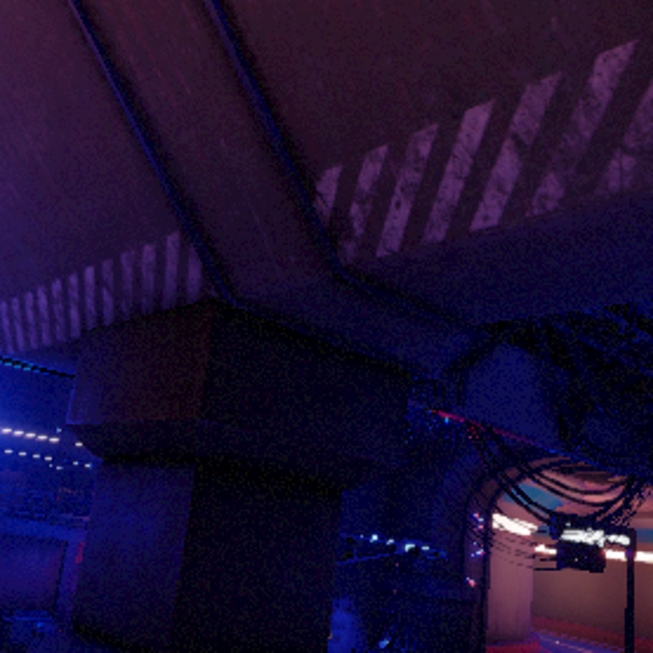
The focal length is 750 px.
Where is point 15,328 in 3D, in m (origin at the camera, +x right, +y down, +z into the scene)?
(-4.36, 0.04, 10.15)

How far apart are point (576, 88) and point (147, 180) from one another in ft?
13.0

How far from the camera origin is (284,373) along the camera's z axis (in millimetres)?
7655

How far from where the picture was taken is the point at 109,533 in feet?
26.6

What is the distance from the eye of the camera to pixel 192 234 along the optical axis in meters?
6.79

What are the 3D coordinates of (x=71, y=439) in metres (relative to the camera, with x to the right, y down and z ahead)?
(-12.65, 5.61, 36.02)

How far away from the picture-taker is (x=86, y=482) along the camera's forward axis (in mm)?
37429

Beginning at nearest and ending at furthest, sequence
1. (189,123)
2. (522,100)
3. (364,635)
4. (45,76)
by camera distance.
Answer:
(522,100) < (189,123) < (45,76) < (364,635)

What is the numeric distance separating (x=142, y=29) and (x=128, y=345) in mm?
3417

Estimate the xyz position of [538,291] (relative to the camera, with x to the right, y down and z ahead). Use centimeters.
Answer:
(161, -26, 600)

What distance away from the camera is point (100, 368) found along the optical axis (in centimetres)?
845

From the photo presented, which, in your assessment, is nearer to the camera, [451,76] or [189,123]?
[451,76]

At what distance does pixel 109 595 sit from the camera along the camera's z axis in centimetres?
778

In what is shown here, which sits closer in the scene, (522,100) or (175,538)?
(522,100)

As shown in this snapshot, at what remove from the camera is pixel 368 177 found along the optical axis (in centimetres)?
544

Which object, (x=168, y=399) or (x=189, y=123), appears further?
(x=168, y=399)

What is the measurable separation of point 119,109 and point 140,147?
14.5 inches

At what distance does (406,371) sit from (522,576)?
4319 centimetres

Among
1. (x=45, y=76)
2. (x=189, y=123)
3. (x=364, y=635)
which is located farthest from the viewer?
(x=364, y=635)

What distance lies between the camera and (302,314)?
286 inches

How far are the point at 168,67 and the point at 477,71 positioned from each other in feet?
8.70

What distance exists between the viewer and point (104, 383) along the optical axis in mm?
8269

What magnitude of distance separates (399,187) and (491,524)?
132 ft
